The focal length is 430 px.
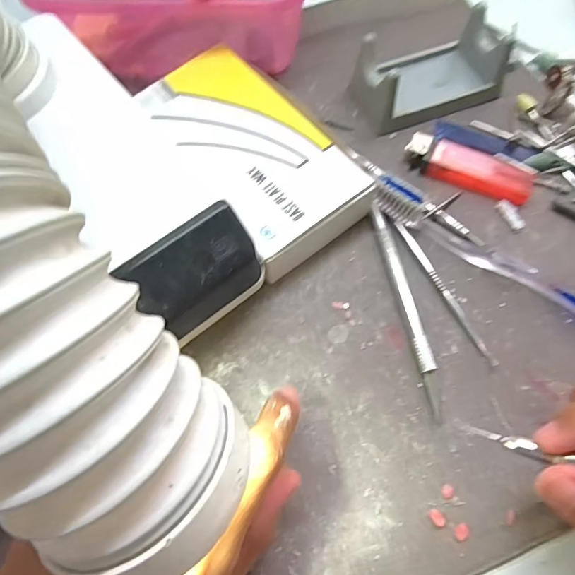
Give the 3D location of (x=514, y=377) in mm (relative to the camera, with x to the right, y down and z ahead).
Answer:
(120, 47, 228)

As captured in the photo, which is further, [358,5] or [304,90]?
[358,5]

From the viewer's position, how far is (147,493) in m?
0.10

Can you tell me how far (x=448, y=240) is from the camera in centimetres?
25.9

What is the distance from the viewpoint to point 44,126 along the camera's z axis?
8.30 inches

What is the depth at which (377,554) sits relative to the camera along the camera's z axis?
19.7 centimetres

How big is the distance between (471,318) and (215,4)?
0.24 metres

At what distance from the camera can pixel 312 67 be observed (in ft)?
1.07

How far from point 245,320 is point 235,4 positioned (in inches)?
7.85

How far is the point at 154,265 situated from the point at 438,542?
0.18 meters

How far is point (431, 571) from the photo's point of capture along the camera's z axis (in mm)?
193

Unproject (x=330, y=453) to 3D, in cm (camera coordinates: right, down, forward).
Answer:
(2.1, 8.3, 21.5)

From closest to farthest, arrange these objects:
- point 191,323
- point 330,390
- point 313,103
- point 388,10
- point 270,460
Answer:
point 270,460 < point 191,323 < point 330,390 < point 313,103 < point 388,10

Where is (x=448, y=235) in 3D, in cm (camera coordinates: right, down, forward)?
(9.7, -3.1, 26.0)

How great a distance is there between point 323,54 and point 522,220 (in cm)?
19.2

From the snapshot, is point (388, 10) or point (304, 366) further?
point (388, 10)

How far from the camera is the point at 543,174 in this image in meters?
0.28

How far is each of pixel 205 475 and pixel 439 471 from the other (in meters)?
0.14

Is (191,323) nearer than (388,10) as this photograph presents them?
Yes

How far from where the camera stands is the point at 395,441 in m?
0.22

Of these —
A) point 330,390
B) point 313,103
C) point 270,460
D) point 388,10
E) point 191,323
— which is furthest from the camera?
point 388,10

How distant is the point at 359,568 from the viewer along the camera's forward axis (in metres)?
0.20

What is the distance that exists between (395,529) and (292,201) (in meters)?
0.17
